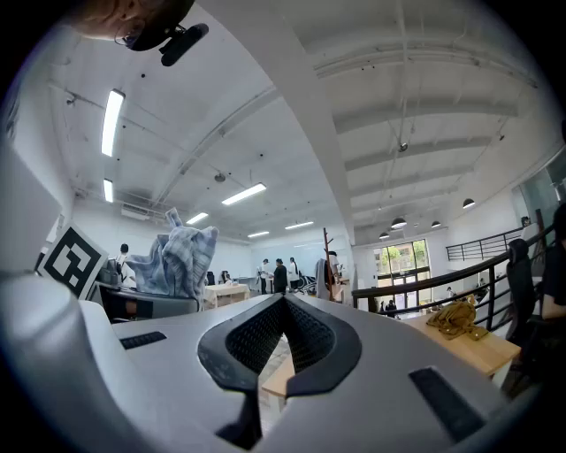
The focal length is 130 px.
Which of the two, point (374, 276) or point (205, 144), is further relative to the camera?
point (374, 276)

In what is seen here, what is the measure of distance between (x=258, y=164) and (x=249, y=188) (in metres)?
0.881

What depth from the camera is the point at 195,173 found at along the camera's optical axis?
292.3cm

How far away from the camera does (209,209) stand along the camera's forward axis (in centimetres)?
479.8

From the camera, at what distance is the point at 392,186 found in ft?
12.552

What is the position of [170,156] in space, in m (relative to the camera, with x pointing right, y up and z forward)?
(-2.339, 1.458, 2.050)

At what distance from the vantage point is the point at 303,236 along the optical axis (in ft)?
20.639

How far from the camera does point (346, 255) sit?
6031 millimetres

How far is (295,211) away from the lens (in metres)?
5.765

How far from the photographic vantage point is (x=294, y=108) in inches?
24.57

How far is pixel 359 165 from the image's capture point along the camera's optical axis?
3.099 m

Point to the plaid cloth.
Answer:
(182, 257)

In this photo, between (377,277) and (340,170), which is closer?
(340,170)

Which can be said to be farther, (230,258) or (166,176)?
(230,258)

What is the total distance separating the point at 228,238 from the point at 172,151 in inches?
173.92

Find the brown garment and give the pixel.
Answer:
(455, 318)

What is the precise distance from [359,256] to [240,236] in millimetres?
6523

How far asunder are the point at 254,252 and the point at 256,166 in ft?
14.832

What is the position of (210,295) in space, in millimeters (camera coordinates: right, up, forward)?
(-1864, -1716, 2883)
